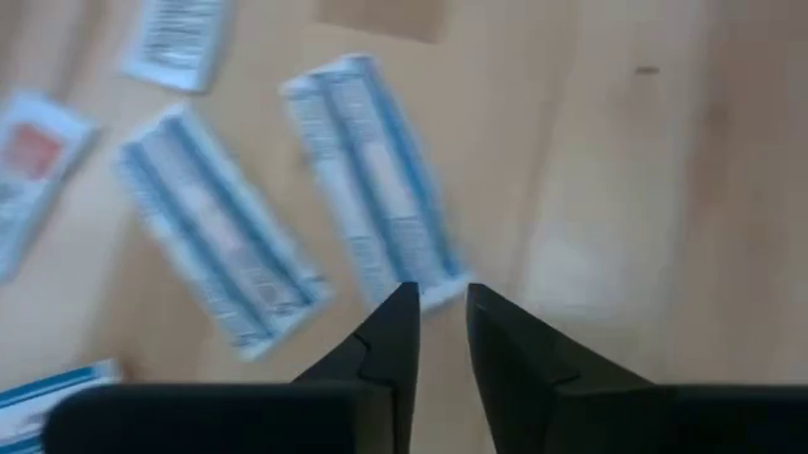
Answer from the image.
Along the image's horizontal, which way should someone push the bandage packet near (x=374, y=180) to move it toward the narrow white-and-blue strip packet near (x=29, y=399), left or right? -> left
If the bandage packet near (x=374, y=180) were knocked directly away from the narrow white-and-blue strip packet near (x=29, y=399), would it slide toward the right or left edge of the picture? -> right
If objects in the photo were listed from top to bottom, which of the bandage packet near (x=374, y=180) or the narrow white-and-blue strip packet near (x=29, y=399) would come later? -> the narrow white-and-blue strip packet
